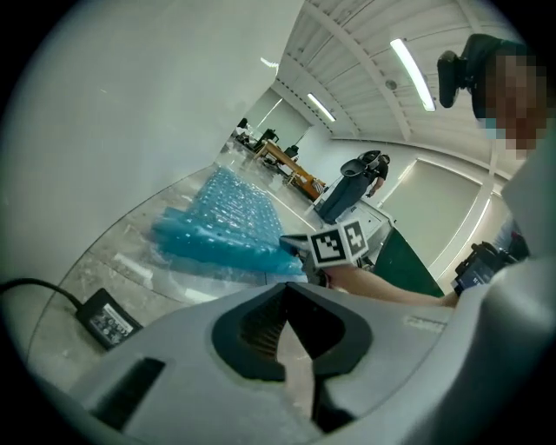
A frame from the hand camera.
> quick q: the spot at (x=278, y=105) under 9 ft from the cam?
No
> Tell me the distance between the spot at (x=314, y=242) and the spot at (x=278, y=105). Report lengths in feet. Just the number.
20.1
> What's the camera's distance to the spot at (x=387, y=222)? Report lengths in feet. Just the number.
5.8
> quick check: the spot at (x=291, y=165) or the spot at (x=254, y=117) closer to cam?
spot at (x=291, y=165)
> Estimate how far from the lens the spot at (x=314, y=242) is. Report lengths in feet. Just the number.
0.8
> how far away is the spot at (x=354, y=207) from the camera in this shot
Report lengths in feet. Just the number.
7.5
> Need depth of the spot at (x=326, y=209) from the camera. Report lengths in feet. Just the number.
7.0
